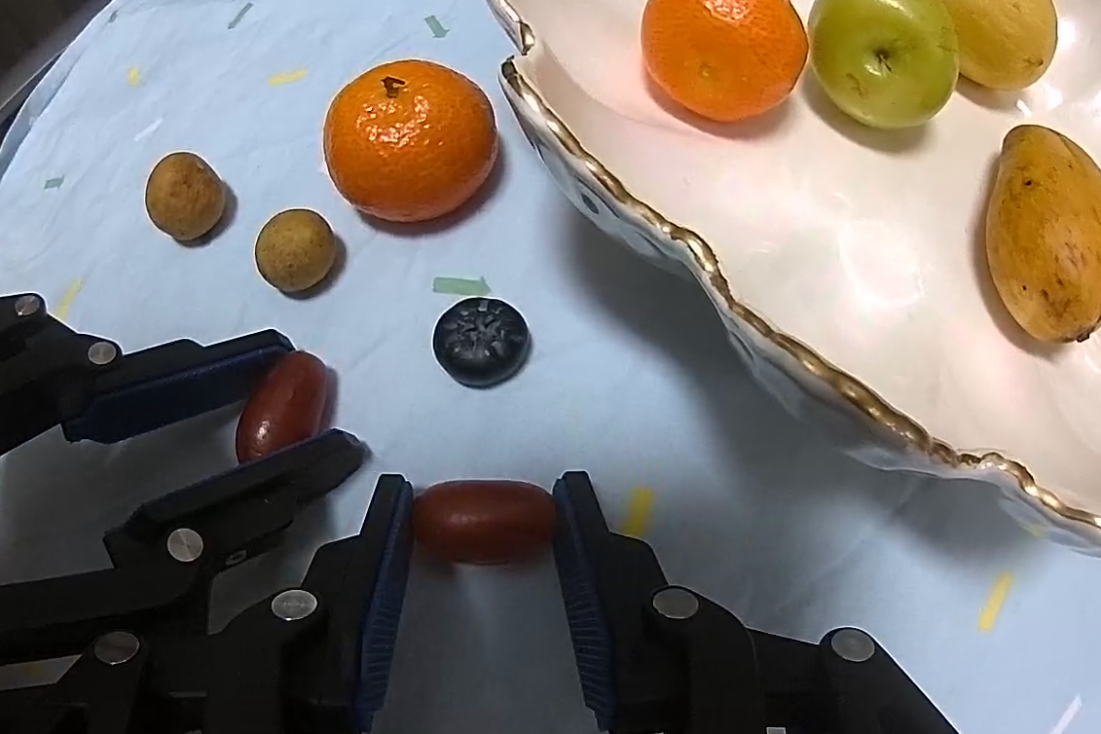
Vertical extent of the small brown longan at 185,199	21 mm
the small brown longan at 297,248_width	22 mm
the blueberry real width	21 mm
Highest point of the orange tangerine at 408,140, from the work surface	33 mm
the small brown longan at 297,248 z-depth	148 mm
